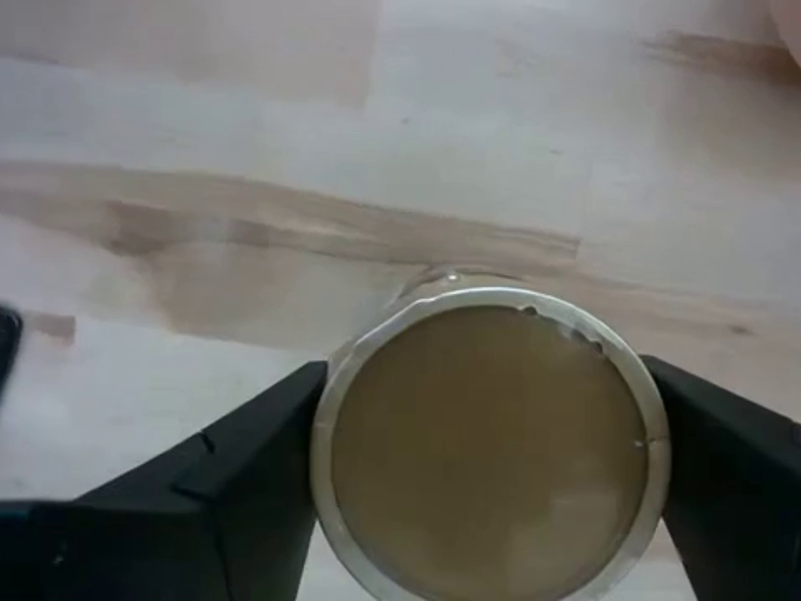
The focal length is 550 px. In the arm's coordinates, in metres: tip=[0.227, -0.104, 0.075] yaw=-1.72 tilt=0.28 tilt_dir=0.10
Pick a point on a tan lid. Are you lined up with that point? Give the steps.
Tan lid: at (489, 443)
Going straight down, the gripper lands at: (492, 390)
Error right in the picture ~ -0.002 m
Error up in the picture ~ -0.003 m
Picture right, in the arm's axes = (cos(yaw), sin(yaw)) = (cos(-1.72), sin(-1.72)) = (-0.149, -0.989)
Picture up, in the arm's axes = (-sin(yaw), cos(yaw)) = (0.989, -0.149)
Move = error right * picture right + error up * picture up = -0.002 * (-0.149, -0.989) + (-0.003) * (0.989, -0.149) = (-0.003, 0.002) m
Target = tip + move = (0.227, -0.104) + (-0.003, 0.002) = (0.224, -0.102) m
Length of the move = sqrt((-0.003)**2 + 0.002**2) = 0.004 m
Lined up (within 0.02 m)? 0.004 < 0.02, so yes
